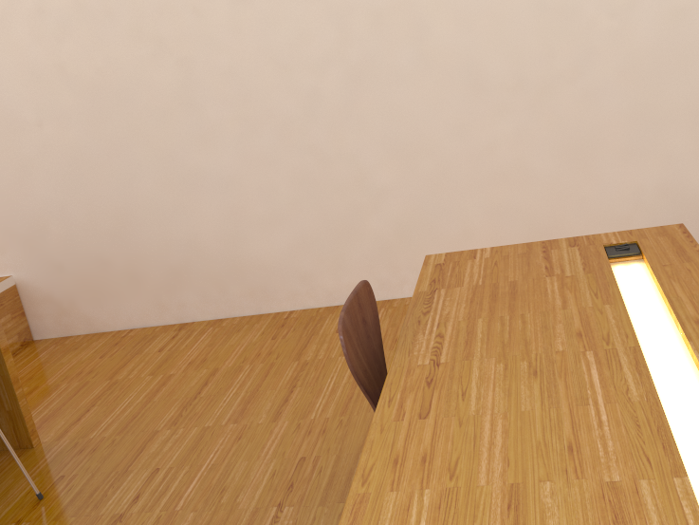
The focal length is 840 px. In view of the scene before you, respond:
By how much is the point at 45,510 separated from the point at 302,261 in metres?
1.83

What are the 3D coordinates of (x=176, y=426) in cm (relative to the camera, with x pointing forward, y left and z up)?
(318, 65, -62)

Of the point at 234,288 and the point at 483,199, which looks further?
the point at 234,288

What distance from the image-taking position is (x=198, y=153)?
13.5 ft

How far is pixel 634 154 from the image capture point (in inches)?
148

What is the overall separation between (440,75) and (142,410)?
1945mm

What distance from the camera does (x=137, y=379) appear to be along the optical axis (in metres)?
3.74

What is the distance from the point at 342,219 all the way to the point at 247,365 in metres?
0.90

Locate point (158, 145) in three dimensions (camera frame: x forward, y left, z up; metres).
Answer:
(4.15, 0.93, 0.57)

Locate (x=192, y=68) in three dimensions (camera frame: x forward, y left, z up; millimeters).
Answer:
(4005, 737, 905)

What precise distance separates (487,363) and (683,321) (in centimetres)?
43

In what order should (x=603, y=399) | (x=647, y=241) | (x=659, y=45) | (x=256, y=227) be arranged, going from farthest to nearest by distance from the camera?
(x=256, y=227) > (x=659, y=45) > (x=647, y=241) > (x=603, y=399)

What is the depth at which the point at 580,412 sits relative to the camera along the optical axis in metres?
1.46

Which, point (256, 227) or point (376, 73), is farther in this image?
point (256, 227)

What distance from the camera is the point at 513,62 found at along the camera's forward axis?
3738 mm

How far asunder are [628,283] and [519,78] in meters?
1.87

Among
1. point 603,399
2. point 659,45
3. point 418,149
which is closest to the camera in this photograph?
point 603,399

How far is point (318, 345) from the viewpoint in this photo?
12.3ft

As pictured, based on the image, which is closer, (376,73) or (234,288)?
(376,73)

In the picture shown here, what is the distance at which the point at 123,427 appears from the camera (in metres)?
3.26

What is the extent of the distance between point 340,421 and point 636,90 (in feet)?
6.47

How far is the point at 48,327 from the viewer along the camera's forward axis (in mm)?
4570

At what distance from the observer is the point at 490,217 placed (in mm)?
3962
